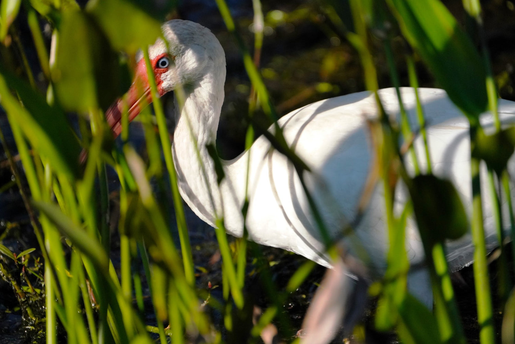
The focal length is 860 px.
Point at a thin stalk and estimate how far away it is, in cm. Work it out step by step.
Pixel: (172, 176)
Edge pixels: (145, 49), (192, 284)
Span in pixels = √((192 − 145)² + (284 − 49)²) = 240 px
True span ≈ 16.0 cm
Distance = focal length × true span / span in pixels = 860 × 16.0 / 240 = 57.3 cm
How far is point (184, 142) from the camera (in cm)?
82.5
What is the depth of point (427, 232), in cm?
51.1
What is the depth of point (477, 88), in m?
0.528
